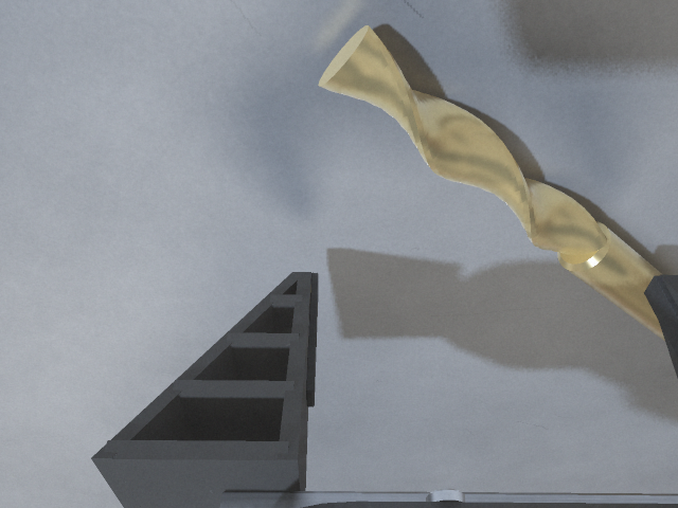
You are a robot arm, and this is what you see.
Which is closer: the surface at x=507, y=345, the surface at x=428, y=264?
The surface at x=428, y=264
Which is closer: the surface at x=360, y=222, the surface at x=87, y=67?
The surface at x=87, y=67
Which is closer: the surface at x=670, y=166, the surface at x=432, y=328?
The surface at x=670, y=166
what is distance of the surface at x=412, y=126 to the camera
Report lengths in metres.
0.089 m
